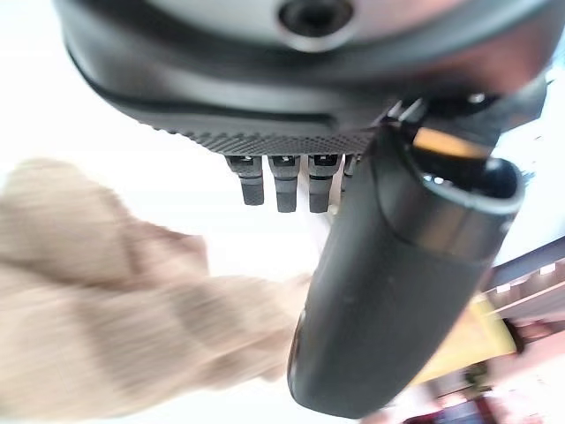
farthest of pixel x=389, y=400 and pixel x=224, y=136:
Pixel x=389, y=400
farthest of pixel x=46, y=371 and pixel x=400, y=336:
Pixel x=46, y=371
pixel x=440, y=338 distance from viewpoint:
7.0 cm
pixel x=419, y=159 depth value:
5.3 cm
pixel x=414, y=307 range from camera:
6.4 cm
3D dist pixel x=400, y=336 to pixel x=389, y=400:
3.7 cm
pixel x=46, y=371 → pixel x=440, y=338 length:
15.4 cm
